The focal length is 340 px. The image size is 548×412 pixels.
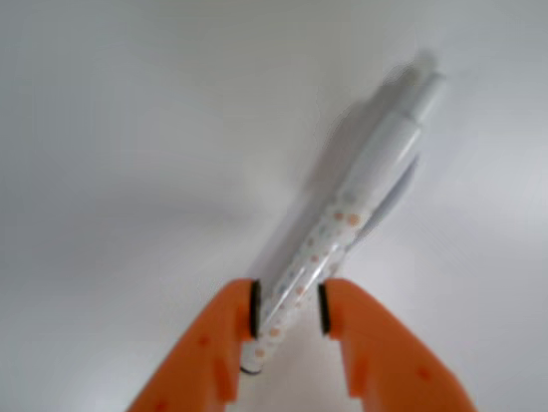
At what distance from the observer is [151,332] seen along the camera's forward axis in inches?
4.08

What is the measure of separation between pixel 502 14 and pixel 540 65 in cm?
1.4

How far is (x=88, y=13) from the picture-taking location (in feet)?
0.242

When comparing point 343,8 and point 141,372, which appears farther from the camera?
point 141,372

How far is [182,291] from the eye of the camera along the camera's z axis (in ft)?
0.320

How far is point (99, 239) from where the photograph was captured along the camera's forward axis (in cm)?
9.3

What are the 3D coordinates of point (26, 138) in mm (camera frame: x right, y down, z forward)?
(-58, -16, 85)

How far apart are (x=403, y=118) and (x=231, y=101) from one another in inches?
1.50

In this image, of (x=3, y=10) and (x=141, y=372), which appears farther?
(x=141, y=372)

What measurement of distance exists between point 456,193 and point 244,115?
5.5cm

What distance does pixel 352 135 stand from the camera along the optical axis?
78mm

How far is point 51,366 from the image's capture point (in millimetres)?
111

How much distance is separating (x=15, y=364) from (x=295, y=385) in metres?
0.088

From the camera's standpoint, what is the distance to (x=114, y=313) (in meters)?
0.102

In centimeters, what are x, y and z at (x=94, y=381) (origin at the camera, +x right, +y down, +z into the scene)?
(-5.7, 5.6, 11.2)

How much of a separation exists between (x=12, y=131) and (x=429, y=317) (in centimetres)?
11.8

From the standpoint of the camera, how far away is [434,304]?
0.094 meters

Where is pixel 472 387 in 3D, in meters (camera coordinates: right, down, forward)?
(0.063, 0.057, 0.104)

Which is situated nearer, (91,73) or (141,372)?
(91,73)

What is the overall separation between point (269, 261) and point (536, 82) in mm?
76

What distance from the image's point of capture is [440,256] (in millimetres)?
88
